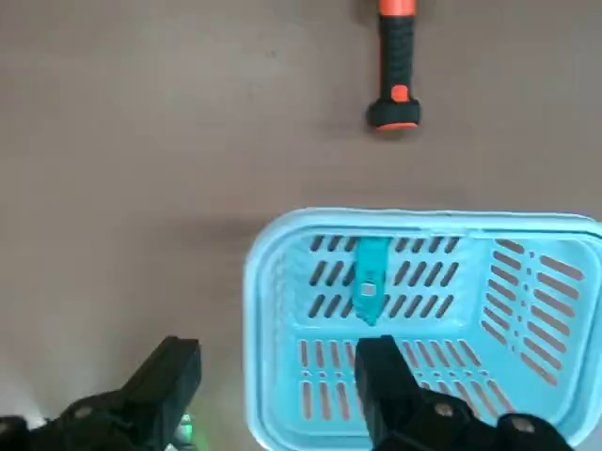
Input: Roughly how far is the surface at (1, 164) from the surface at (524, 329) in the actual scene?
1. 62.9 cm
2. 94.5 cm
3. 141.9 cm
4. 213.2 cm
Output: 1.
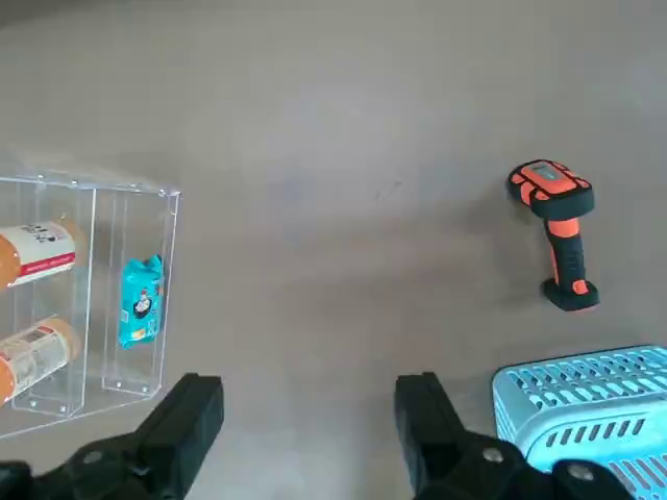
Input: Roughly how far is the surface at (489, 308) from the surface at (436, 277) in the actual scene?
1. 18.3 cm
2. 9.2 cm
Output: 2.
